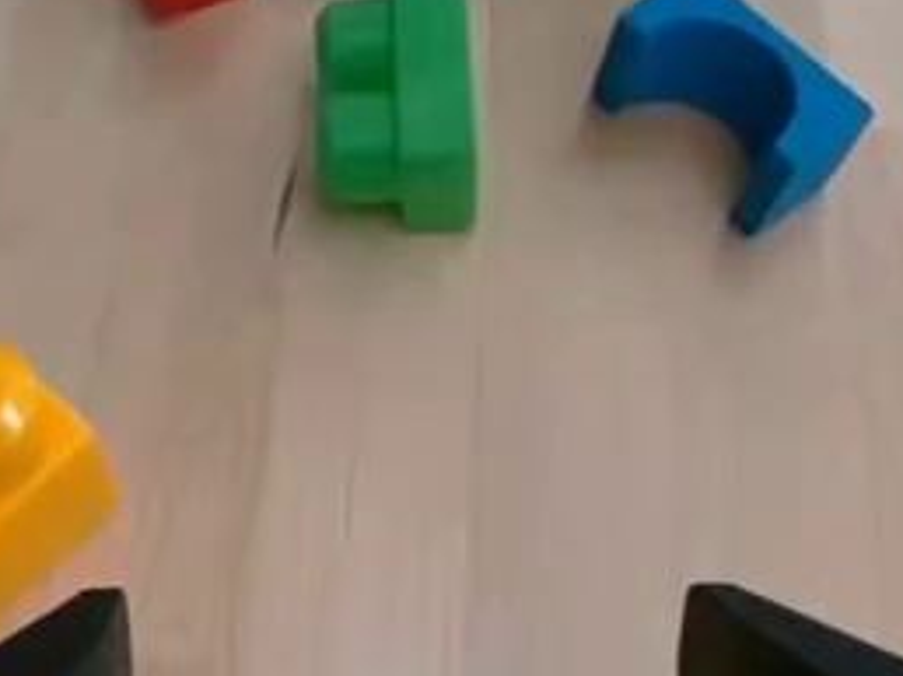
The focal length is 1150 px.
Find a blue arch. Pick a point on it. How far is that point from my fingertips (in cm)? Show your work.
Where the fingertips would meet: pixel (408, 663), depth ≈ 10.9 cm
Blue arch: pixel (726, 85), depth ≈ 29.6 cm
Ahead = object depth - fingertip depth = 29.6 - 10.9 = 18.7 cm
Right of the fingertips ≈ 10.1 cm
Down from the fingertips ≈ -11.8 cm
Distance = √(ahead² + right² + down²) = √(18.7² + 10.1² + (-11.8)²) = 24.3 cm
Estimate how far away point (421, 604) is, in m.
0.255
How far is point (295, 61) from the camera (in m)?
0.319
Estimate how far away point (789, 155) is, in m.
0.269
